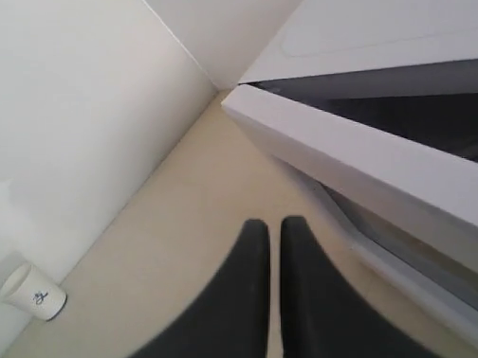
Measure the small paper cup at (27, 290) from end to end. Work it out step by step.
Real size ≈ 10.3 cm
Edges: (10, 276), (57, 314)
Size in the image = √((57 - 10)² + (314 - 276)²) = 60 px
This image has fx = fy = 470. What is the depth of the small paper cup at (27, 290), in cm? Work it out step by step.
Distance from the camera = focal length × real size / size in the image = 470 × 10.3 / 60 = 80.7 cm
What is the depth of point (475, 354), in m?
0.40
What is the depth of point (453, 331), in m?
0.42
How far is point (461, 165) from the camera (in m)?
0.22
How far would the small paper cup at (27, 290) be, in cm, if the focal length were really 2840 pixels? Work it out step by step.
Distance from the camera = focal length × real size / size in the image = 2840 × 10.3 / 60 = 487.5 cm
